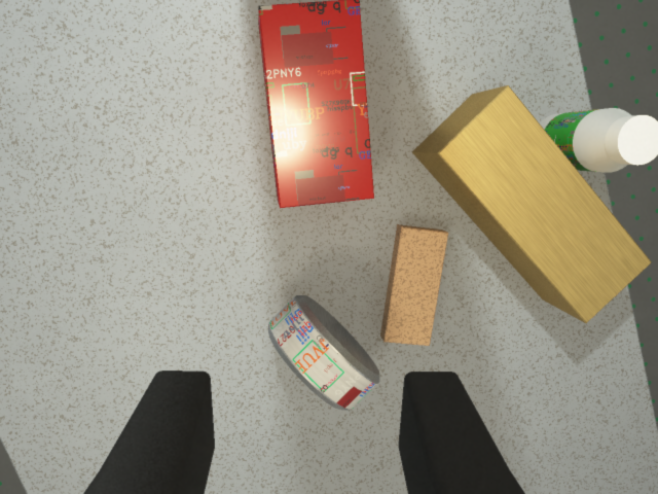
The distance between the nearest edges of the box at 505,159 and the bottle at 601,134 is 0.7 centimeters.
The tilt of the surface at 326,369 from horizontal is 6 deg.
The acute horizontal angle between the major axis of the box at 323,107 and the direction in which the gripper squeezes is 84 deg.
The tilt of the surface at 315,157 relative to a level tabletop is 0 deg.
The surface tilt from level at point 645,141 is 0 deg.
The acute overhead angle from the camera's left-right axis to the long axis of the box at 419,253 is 82 deg.
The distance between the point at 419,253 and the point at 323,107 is 13.6 centimeters.
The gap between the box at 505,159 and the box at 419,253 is 2.2 centimeters.
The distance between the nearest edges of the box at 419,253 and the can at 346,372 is 1.7 centimeters.
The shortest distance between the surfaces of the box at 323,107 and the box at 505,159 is 4.2 centimeters.
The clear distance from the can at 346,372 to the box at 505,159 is 13.0 centimeters.
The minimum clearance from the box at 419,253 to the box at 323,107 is 3.9 centimeters.
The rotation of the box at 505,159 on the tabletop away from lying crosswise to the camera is 47 deg.
